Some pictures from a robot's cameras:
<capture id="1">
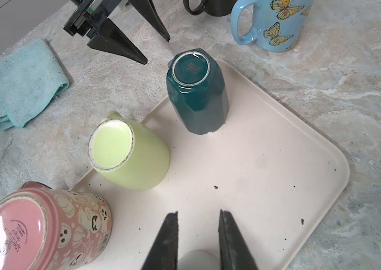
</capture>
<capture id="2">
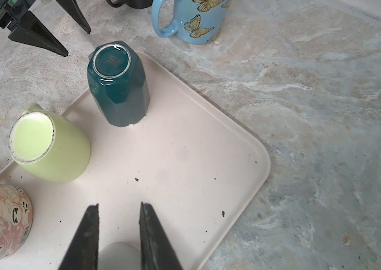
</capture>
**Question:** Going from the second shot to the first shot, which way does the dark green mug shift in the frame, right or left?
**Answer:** Right

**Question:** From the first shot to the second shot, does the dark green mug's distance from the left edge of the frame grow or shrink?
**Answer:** Shrink

